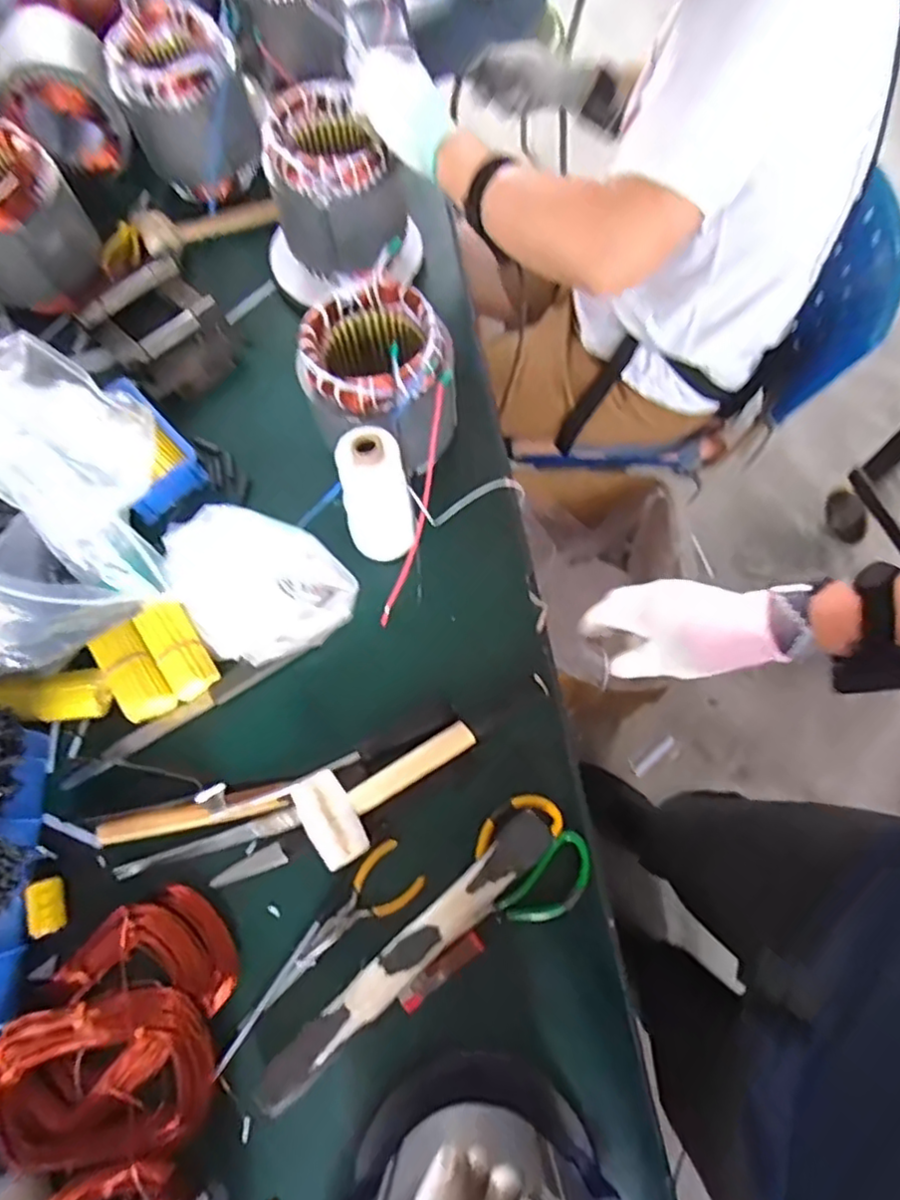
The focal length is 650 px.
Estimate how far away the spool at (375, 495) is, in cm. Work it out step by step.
Opposite edges: (362, 426), (390, 562)
Physical span ≈ 13.5 cm
Span in the image = √((390 − 362)² + (562 − 426)²) = 139 px
Depth = focal length × physical span ÷ span in the image = 650 × 13.5 ÷ 139 = 63.1 cm
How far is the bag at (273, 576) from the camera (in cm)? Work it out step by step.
Opposite edges: (169, 585), (358, 585)
Physical span ≈ 19.3 cm
Span in the image = 358 − 169 = 189 px
Depth = focal length × physical span ÷ span in the image = 650 × 19.3 ÷ 189 = 66.4 cm
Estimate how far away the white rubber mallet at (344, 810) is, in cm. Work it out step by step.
Opposite edges: (306, 836), (472, 732)
Physical span ≈ 18.3 cm
Span in the image = √((472 − 306)² + (836 − 732)²) = 196 px
Depth = focal length × physical span ÷ span in the image = 650 × 18.3 ÷ 196 = 60.7 cm
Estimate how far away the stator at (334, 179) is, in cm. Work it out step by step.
Opposite edges: (305, 82), (360, 274)
Physical span ≈ 23.7 cm
Span in the image = √((360 − 305)² + (274 − 82)²) = 200 px
Depth = focal length × physical span ÷ span in the image = 650 × 23.7 ÷ 200 = 77.0 cm
